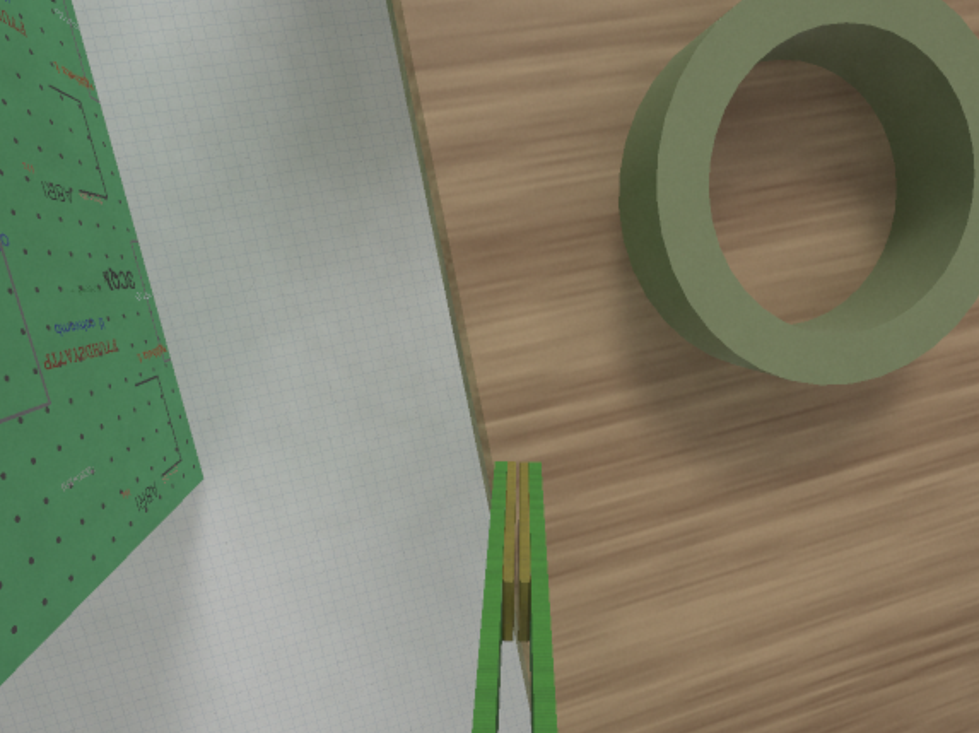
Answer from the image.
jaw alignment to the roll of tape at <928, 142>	right by 114 millimetres / up by 81 millimetres
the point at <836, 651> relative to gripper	right by 105 millimetres / down by 78 millimetres / forward by 23 millimetres
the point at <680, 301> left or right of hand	right
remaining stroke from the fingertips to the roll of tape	47 millimetres
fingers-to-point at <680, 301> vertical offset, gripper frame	up by 43 millimetres
